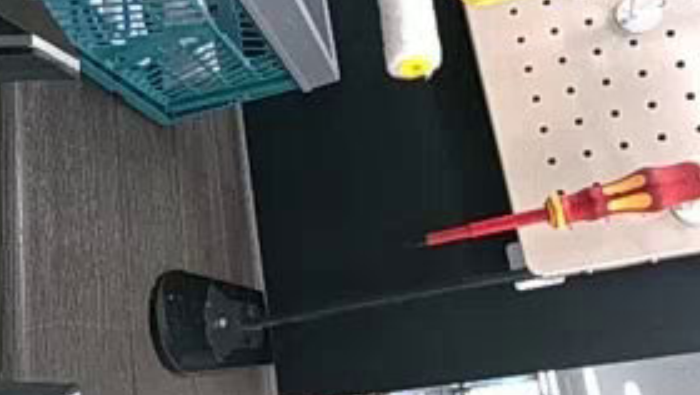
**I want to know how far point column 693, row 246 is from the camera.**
Point column 693, row 246 sits about 44.4 cm away.

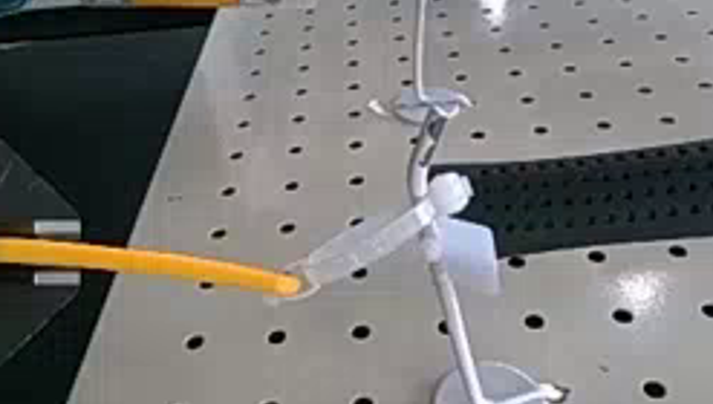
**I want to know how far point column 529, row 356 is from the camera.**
Point column 529, row 356 sits about 20.0 cm away.

